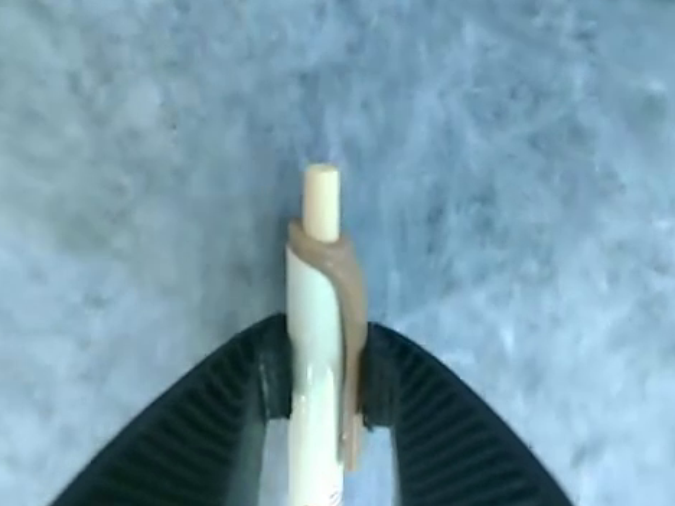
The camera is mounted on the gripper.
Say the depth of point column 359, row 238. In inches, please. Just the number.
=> 4.5
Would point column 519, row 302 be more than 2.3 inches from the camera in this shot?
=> yes
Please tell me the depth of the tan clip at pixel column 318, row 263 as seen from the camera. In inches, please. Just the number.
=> 4.3
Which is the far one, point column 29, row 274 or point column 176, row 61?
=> point column 29, row 274
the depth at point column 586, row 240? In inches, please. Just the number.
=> 4.4
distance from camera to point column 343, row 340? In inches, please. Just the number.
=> 4.5
